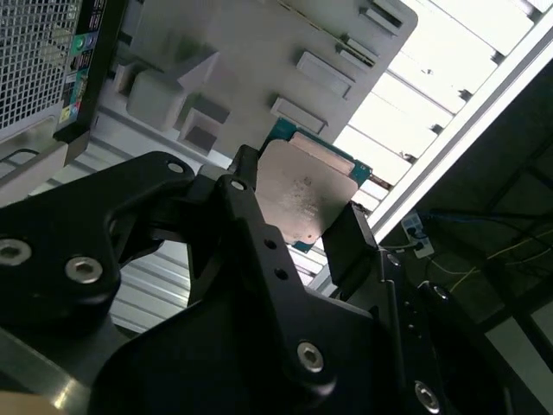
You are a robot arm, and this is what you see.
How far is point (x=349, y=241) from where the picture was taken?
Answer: 0.135 meters
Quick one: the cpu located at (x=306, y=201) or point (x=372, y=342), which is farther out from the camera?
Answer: The cpu located at (x=306, y=201)
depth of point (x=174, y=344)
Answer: 0.061 meters
